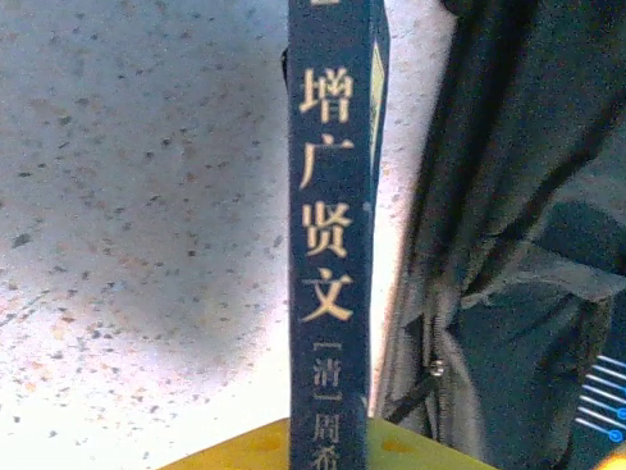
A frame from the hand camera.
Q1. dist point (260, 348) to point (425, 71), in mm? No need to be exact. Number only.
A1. 158

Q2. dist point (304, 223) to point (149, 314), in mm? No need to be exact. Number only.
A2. 128

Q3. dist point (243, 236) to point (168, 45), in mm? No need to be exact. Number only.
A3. 70

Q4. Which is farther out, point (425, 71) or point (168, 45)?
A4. point (425, 71)

